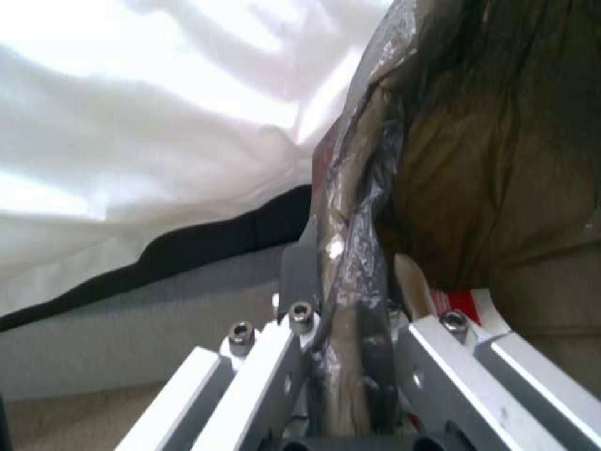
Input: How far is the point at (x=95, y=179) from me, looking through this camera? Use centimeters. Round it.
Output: ~23 centimeters
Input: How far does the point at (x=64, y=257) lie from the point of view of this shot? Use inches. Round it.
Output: ~11 inches
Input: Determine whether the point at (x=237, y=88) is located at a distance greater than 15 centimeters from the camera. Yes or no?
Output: yes
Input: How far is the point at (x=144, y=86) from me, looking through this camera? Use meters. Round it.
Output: ~0.21 meters
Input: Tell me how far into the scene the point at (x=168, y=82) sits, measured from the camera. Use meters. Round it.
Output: ~0.21 meters
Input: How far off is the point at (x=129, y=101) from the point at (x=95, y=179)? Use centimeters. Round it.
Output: ~6 centimeters
